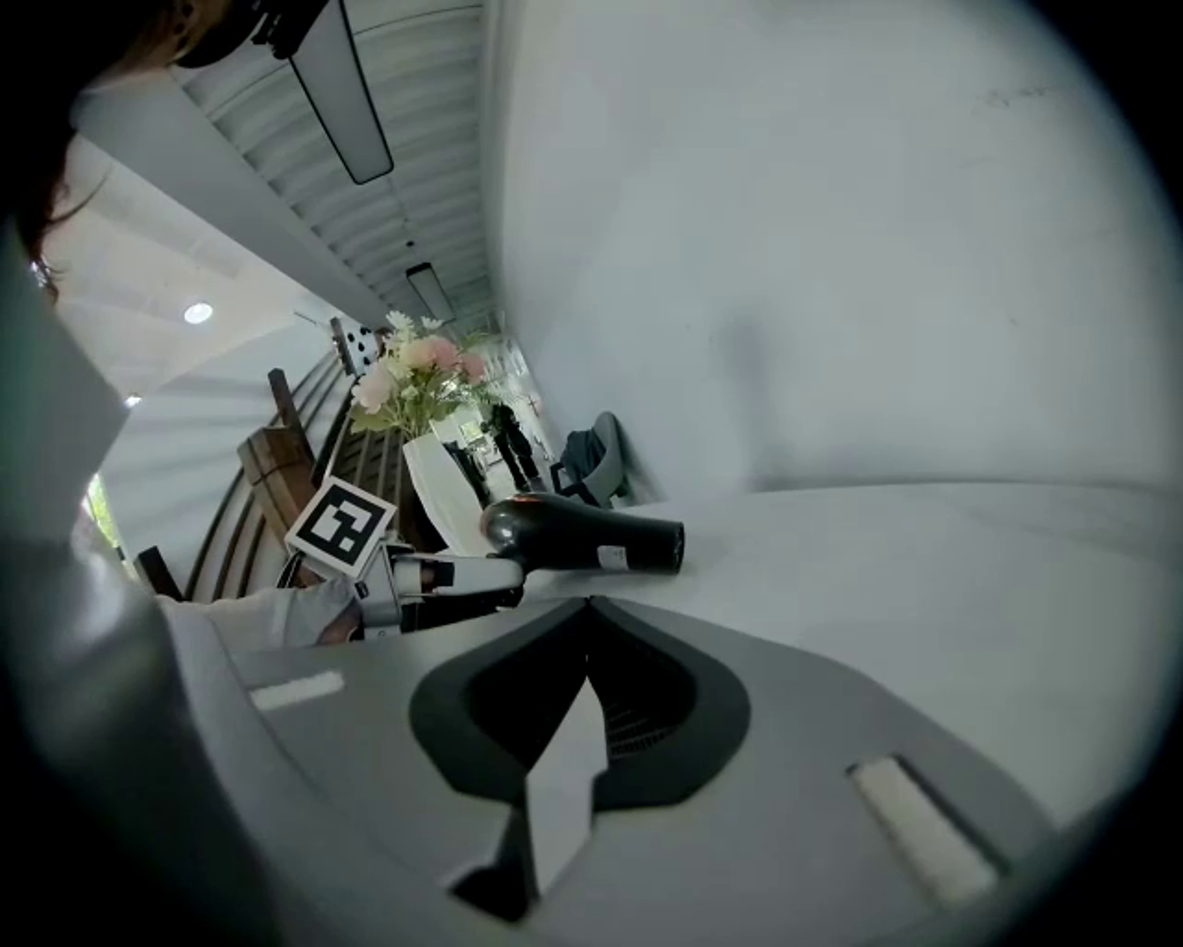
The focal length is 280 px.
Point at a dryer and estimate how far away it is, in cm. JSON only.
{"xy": [592, 535], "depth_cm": 24.9}
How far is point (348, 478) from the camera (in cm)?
114.3
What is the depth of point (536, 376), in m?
2.47
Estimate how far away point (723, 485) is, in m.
0.66
